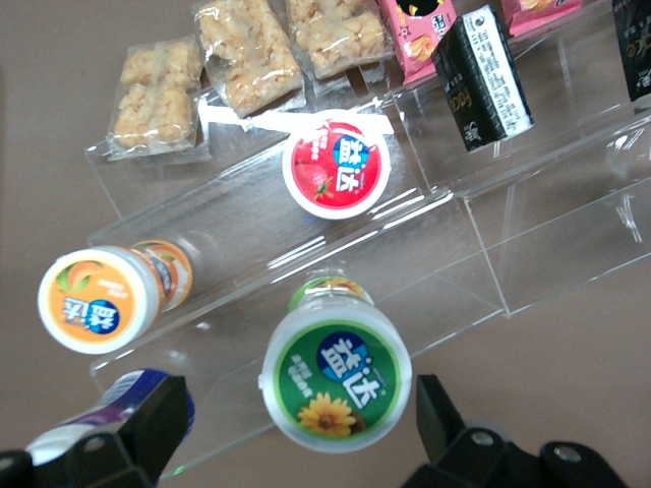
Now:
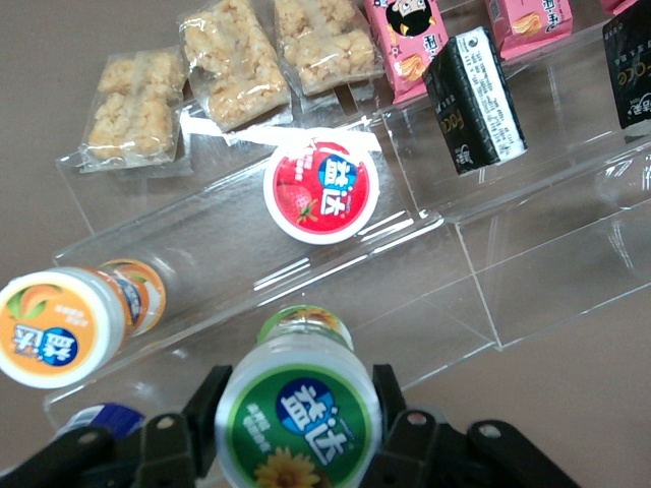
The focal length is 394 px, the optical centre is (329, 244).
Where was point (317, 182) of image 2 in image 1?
[332, 161]
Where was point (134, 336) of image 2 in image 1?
[166, 310]
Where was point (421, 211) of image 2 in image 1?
[432, 188]
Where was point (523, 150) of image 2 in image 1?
[529, 126]
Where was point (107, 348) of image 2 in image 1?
[144, 318]
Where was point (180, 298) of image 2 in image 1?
[205, 276]
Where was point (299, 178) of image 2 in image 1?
[315, 157]
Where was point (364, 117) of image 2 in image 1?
[375, 98]
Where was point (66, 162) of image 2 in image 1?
[93, 151]
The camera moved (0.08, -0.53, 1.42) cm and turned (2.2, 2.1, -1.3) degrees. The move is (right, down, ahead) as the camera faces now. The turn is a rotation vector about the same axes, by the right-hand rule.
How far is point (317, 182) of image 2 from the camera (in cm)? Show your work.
Same point in image 1: (332, 161)
Lens distortion: small
Without the rotation = (332, 161) rotated by (-2.2, -2.1, 1.3) degrees = (319, 177)
Shift in y = 177 - 182 = -5 px, too small to triangulate
Depth by eye ≈ 18.3 cm
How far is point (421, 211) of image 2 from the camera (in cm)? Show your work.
Same point in image 1: (432, 188)
Lens distortion: small
Without the rotation = (432, 188) rotated by (-2.2, -2.1, 1.3) degrees = (417, 206)
Shift in y = 206 - 211 = -5 px, too small to triangulate
Depth by eye ≈ 35.3 cm
